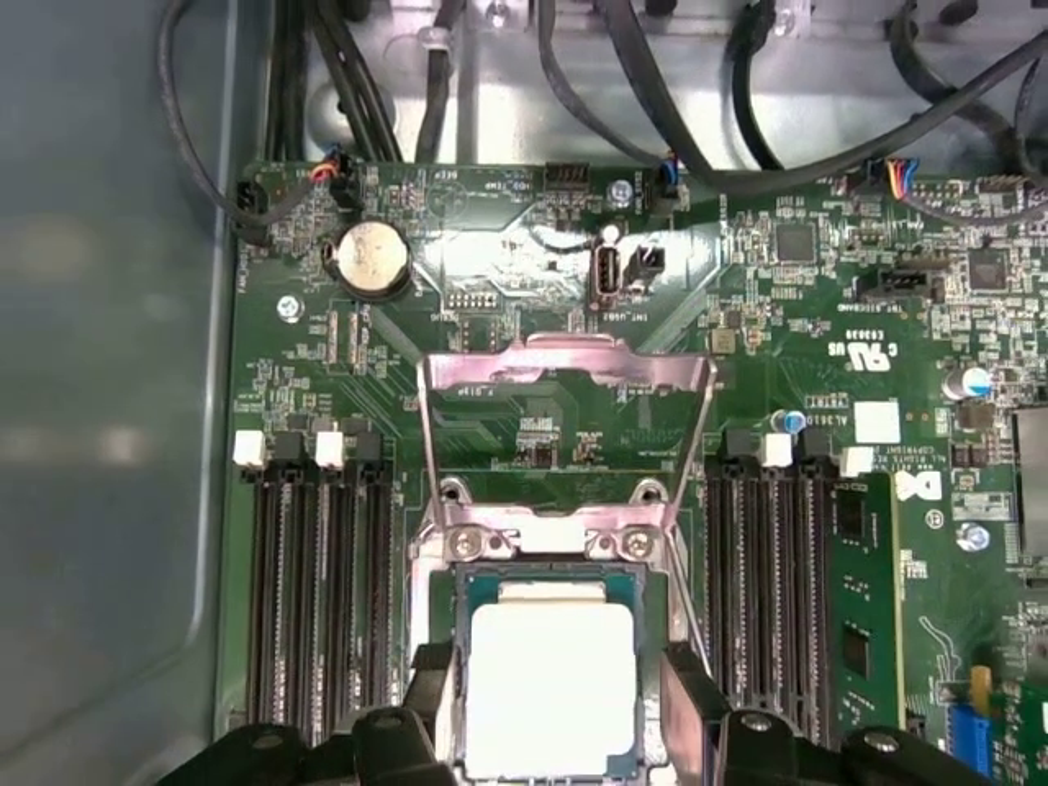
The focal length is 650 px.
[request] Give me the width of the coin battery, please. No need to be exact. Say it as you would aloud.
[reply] two centimetres
